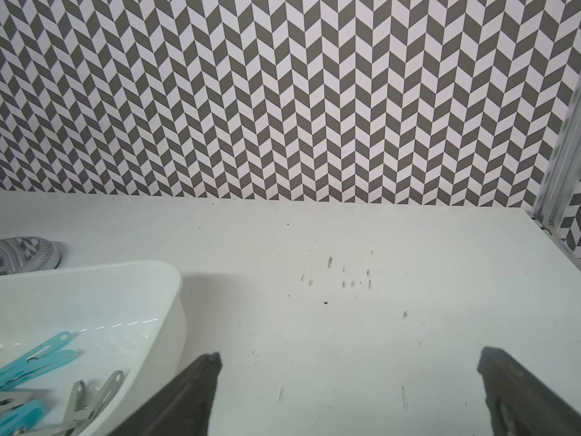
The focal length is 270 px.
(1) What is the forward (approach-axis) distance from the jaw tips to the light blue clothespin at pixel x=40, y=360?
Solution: 9.5 centimeters
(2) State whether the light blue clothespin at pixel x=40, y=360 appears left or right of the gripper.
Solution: Left
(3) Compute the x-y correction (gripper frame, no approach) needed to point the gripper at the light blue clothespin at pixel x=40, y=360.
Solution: 26.6 centimeters to the left / 14.0 centimeters down
